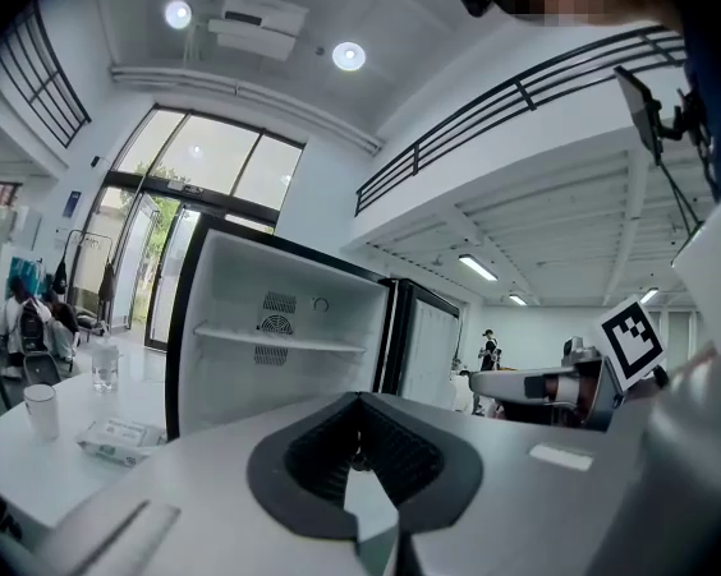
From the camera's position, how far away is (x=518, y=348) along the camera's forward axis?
4.152 m

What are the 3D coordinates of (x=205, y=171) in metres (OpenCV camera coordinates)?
(-2.502, -1.942, 2.388)

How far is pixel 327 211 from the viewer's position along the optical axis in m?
3.125

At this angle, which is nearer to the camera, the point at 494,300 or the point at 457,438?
the point at 457,438

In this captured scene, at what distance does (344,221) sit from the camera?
3252mm

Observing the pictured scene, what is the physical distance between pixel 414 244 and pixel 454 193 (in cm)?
153.5

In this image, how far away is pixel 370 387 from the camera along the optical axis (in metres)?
0.406

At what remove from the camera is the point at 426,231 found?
8.576 feet

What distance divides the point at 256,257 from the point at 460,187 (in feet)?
5.731

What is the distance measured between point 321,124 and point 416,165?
87.41 inches

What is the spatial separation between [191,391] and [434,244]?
317.1 cm

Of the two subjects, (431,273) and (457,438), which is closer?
(457,438)

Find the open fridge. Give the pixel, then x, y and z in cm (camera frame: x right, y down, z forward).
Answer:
(280, 356), at (-22.0, 18.9, 48.6)

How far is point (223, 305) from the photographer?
15.98 inches

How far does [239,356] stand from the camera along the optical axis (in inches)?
16.56

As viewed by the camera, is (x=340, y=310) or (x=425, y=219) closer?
(x=340, y=310)

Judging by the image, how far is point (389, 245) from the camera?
3354mm

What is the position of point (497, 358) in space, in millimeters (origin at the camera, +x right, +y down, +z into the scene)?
(3046, 1513, 3580)
